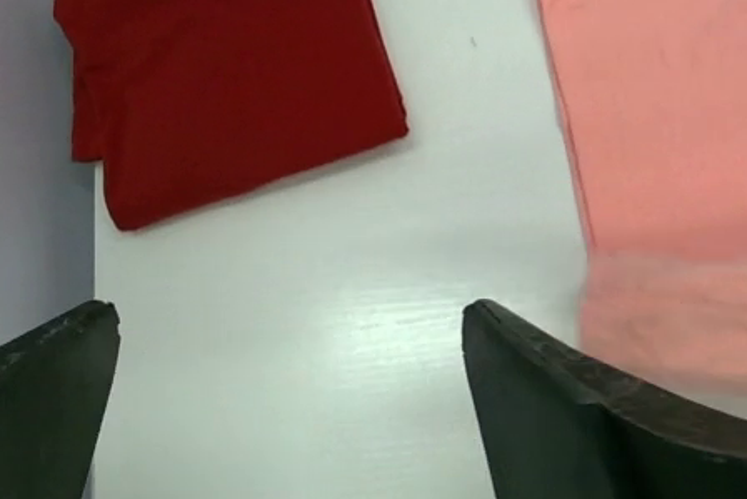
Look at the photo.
end effector to the pink cloth @ (697,47) axial = 242 mm
